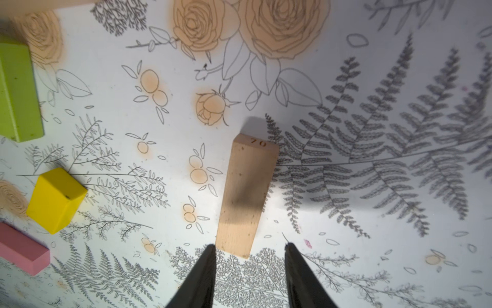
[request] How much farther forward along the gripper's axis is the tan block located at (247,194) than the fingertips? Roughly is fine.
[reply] 2 cm
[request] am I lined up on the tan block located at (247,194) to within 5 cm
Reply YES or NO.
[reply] YES
